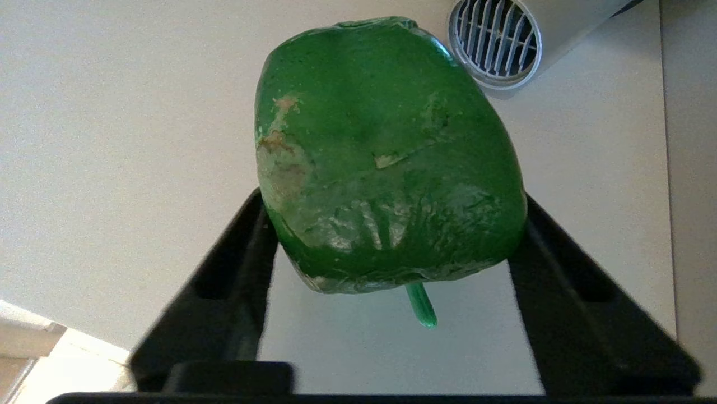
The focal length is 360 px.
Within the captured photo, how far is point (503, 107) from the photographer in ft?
0.71

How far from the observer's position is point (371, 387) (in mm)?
151

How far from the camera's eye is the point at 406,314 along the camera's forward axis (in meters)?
0.16

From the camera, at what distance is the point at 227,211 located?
18.1 centimetres

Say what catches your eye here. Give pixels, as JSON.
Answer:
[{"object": "silver round grille", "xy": [496, 39]}, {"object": "green bell pepper", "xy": [386, 157]}]
